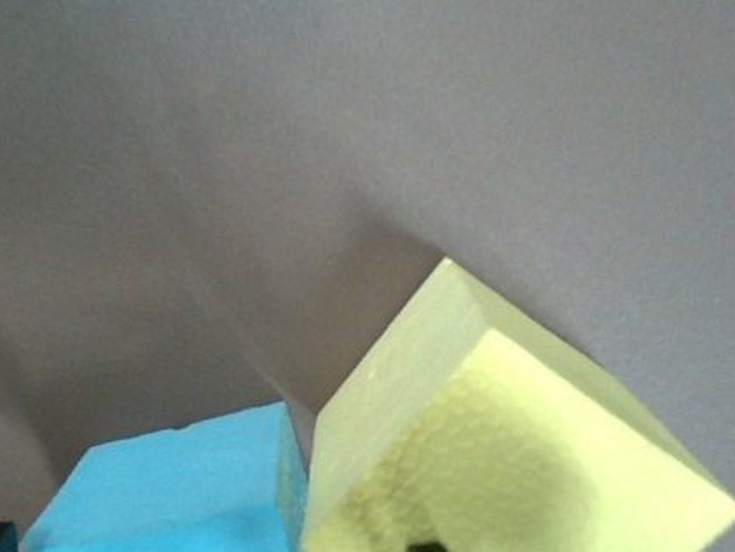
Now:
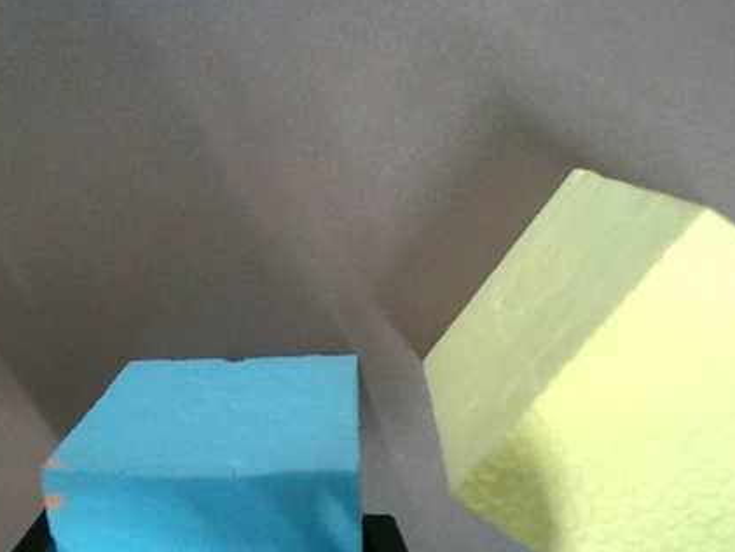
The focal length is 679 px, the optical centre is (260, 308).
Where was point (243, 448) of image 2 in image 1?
[185, 509]
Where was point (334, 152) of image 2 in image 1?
[265, 245]
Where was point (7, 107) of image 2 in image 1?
out of view
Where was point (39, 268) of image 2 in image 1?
[5, 347]
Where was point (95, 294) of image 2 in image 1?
[56, 369]
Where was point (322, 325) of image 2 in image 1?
[259, 394]
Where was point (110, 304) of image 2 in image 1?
[70, 379]
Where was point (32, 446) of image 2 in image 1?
out of view
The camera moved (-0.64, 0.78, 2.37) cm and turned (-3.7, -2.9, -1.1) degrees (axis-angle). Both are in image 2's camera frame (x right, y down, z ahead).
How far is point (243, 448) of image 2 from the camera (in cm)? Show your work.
Same point in image 1: (185, 509)
Lens distortion: small
Corrected for the turn = (185, 509) rotated by (3.7, 2.9, 1.1) degrees = (217, 460)
Parallax in x = 217 - 243 = -26 px
Pixels from centre = 217 - 260 = -43 px
Depth = (focal length * move right - pixels from centre * move ahead) / parallax = (679 * (-0.64) - (-43) * 2.37) / (-26) = (-434.56 - (-101.91)) / (-26) = -332.65 / (-26) = 12.8 cm
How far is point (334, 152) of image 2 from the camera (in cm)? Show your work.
Same point in image 1: (265, 245)
Lens distortion: small
Corrected for the turn = (265, 245) rotated by (3.7, 2.9, 1.1) degrees = (301, 201)
Parallax in y = 201 - 152 = 49 px
Pixels from centre = 201 - 308 = -107 px
Depth = (focal length * move down - pixels from centre * move ahead) / parallax = (679 * 0.78 - (-107) * 2.37) / 49 = (529.62 - (-253.59)) / 49 = 783.21 / 49 = 16.0 cm
